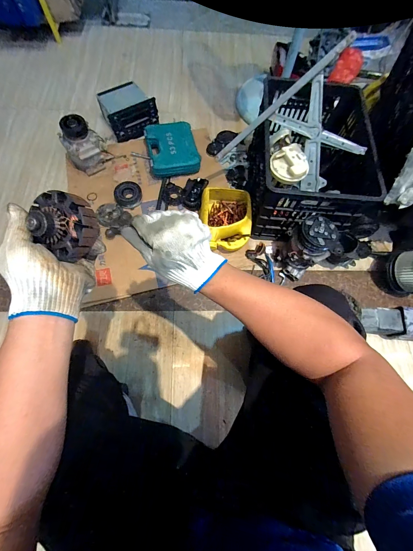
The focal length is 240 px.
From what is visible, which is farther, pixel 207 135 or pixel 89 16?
pixel 89 16

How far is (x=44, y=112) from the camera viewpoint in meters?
1.180

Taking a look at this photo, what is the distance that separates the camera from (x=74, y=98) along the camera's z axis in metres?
1.237

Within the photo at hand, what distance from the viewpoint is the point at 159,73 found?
4.355ft

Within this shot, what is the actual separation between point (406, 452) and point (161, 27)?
84.29 inches

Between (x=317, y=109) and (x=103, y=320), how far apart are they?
941 mm

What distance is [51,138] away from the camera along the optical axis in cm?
110.3

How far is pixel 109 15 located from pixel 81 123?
1.167m

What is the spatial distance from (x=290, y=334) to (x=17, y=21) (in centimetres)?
202.8

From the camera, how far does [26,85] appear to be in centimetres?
126.4

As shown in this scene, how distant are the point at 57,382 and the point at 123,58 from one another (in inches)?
69.18

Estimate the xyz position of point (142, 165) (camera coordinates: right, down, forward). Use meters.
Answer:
(-0.277, -0.478, 1.055)

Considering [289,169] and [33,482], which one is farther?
[289,169]

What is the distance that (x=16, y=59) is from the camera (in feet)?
4.553

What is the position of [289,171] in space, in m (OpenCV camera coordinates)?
(0.253, -0.319, 0.745)

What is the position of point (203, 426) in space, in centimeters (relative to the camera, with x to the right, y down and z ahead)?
(-0.9, 44.4, 71.7)

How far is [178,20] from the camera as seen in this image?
1.502 meters

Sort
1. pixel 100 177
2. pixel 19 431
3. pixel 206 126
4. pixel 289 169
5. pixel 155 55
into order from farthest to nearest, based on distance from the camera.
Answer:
1. pixel 155 55
2. pixel 206 126
3. pixel 100 177
4. pixel 289 169
5. pixel 19 431

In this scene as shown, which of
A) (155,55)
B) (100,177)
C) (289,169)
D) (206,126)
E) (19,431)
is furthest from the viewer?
(155,55)

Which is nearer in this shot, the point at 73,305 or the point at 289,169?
the point at 73,305

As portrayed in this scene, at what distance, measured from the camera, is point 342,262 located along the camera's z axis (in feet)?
2.881

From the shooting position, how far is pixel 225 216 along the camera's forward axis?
923 millimetres

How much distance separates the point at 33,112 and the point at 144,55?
27.41 inches
